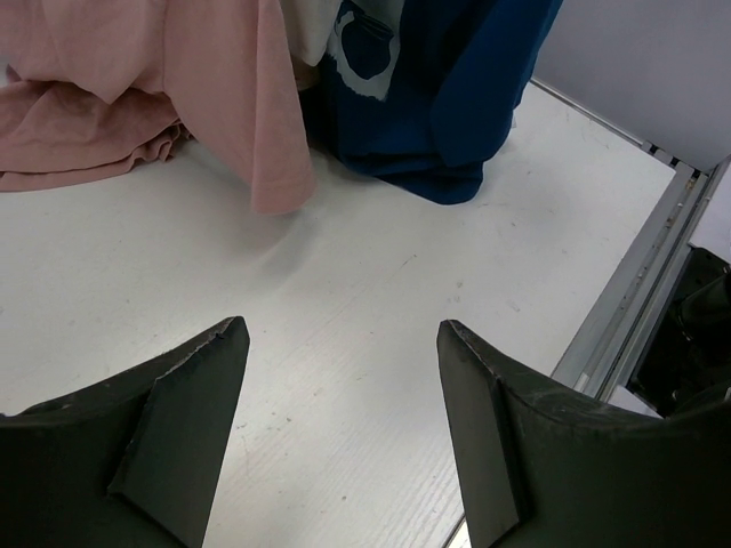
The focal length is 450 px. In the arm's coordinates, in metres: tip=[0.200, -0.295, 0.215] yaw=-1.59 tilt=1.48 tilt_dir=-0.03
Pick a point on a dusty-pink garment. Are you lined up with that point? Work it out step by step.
Dusty-pink garment: pixel (112, 71)
Where the gripper would land if lowered straight down: (303, 457)
Offset right in the picture ≈ -0.171 m
Offset up in the picture ≈ 0.249 m
Picture right, in the arm's axes = (cos(yaw), sin(yaw)) = (cos(-1.59), sin(-1.59)) = (-0.019, -1.000)
Picture up, in the arm's axes = (-sin(yaw), cos(yaw)) = (1.000, -0.019)
Move = offset right × picture right + offset up × picture up = -0.171 × (-0.019, -1.000) + 0.249 × (1.000, -0.019) = (0.252, 0.166) m
Target = tip + move = (0.200, -0.295) + (0.252, 0.166) = (0.452, -0.129) m
Length of the move = √(0.252² + 0.166²) = 0.302 m
Lined up (within 0.02 m)? 0.302 ≥ 0.02, so no
